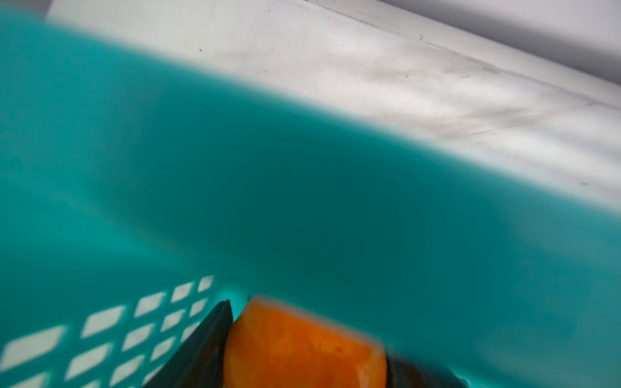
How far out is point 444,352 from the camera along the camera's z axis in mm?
103

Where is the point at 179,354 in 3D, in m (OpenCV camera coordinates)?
(-0.038, 0.046, 0.066)

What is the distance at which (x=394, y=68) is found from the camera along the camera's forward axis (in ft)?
0.391

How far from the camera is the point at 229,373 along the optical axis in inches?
2.74

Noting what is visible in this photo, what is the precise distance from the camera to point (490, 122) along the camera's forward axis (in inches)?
4.59

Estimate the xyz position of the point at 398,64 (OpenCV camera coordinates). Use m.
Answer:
(0.051, -0.065, 0.119)

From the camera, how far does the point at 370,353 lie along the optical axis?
0.072 metres

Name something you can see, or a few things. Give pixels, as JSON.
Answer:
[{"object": "teal basket", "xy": [302, 201]}, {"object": "orange ball", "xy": [302, 346]}]

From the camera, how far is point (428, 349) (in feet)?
0.338

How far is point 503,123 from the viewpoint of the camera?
0.116 metres

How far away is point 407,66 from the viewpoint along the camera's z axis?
11.9cm
